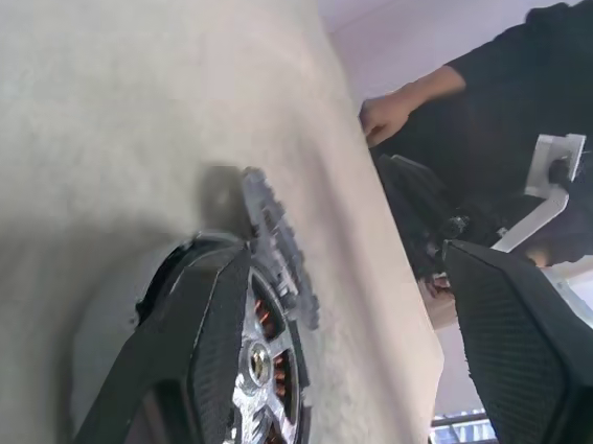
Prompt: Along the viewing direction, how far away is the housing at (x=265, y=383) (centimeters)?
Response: About 13.7 centimeters.

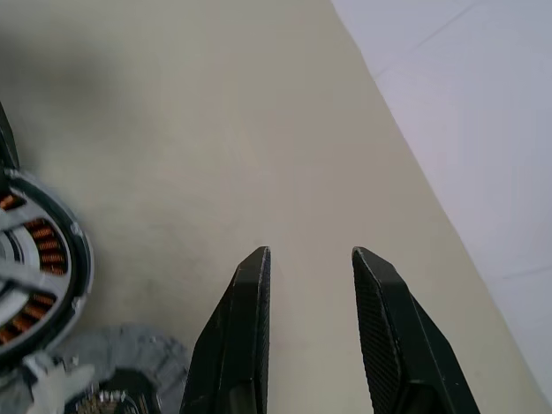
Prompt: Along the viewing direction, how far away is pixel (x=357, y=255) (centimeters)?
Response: About 9.6 centimeters.

